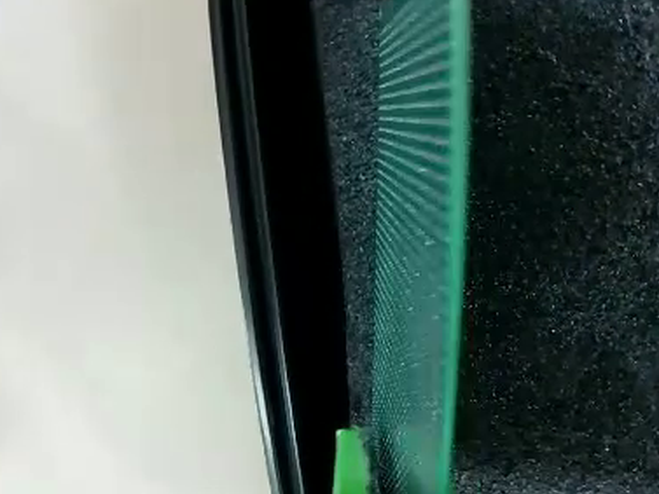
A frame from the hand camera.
Prompt: Of the black tray at pixel (250, 215) and the surface at (623, 145), is the latter farther from the camera?
a: Yes b: No
Response: b

Prompt: Distance of the surface at (644, 13) from camera < 27 centimeters?
a: No b: Yes
Response: b

Prompt: Depth estimate for the surface at (558, 432), please.
a: 26 centimeters b: 46 centimeters c: 14 centimeters
Response: c

Prompt: I need to know: is the surface at (35, 341) nearer the camera than the surface at (235, 84) is?
a: Yes b: No
Response: b

Prompt: What's the camera depth reading for the surface at (509, 110)?
a: 9 centimeters b: 6 centimeters c: 14 centimeters d: 20 centimeters
Response: c

